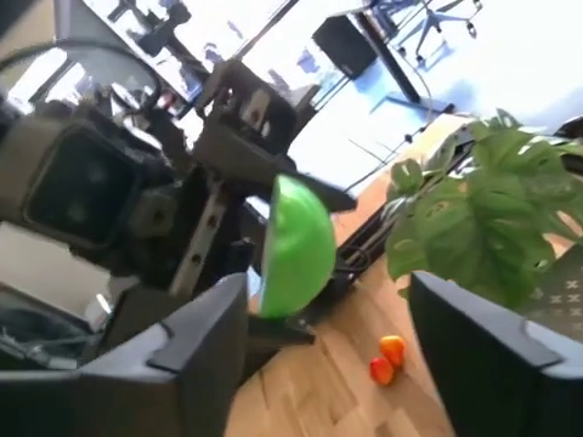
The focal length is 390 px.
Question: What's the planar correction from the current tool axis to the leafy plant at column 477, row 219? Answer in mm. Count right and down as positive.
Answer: (+126, +49)

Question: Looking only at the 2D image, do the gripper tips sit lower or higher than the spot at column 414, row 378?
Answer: higher

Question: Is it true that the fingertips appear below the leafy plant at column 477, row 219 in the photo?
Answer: yes

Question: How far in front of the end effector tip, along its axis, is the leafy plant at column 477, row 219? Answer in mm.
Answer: 183

